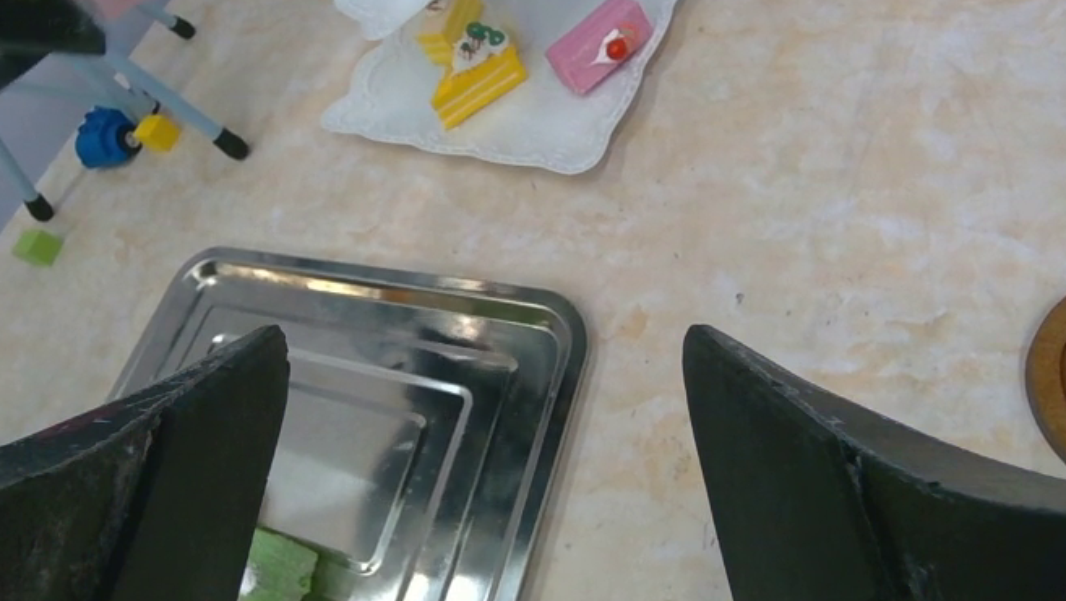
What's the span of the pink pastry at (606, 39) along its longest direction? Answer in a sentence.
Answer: End to end, the pink pastry at (606, 39) spans about 6.8 centimetres.
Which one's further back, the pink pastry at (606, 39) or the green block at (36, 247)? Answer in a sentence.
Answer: Checking the pink pastry at (606, 39) against the green block at (36, 247), the farther from the camera turns out to be the green block.
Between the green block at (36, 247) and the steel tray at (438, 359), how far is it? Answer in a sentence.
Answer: In the real scene, the steel tray at (438, 359) and the green block at (36, 247) are separated by 45.9 centimetres, point to point.
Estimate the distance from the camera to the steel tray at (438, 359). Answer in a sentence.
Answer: Looking through the camera, the steel tray at (438, 359) is about 42.4 centimetres away.
